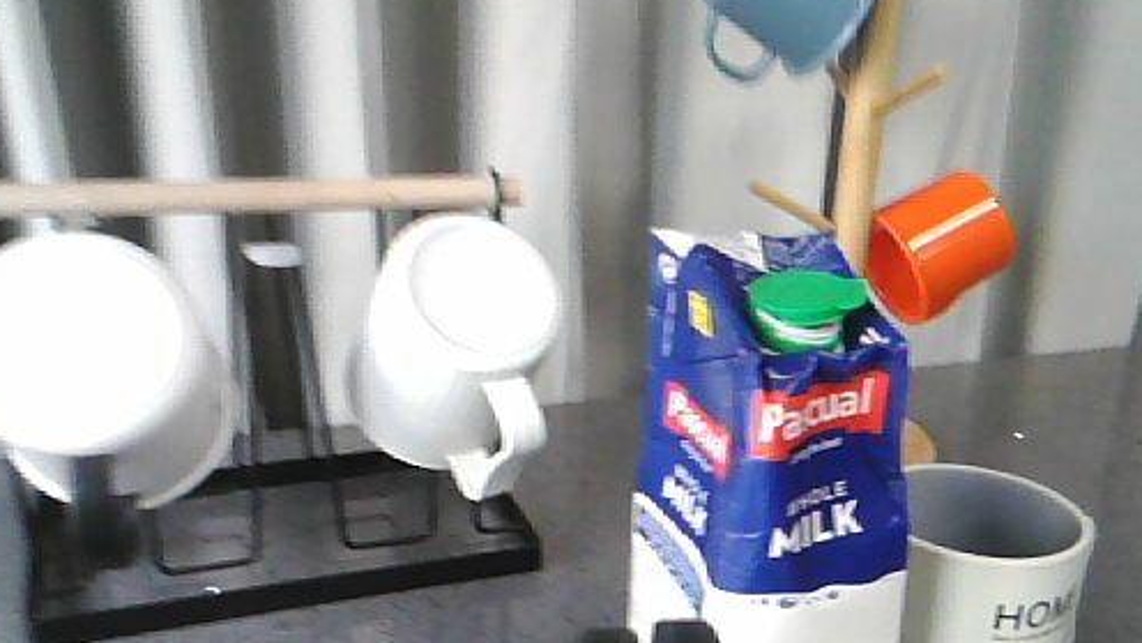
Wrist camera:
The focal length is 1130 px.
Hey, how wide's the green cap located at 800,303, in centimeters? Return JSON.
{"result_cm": 2.8}

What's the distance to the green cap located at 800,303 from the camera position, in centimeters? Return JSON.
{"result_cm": 32.1}

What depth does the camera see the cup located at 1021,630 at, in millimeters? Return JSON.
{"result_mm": 403}

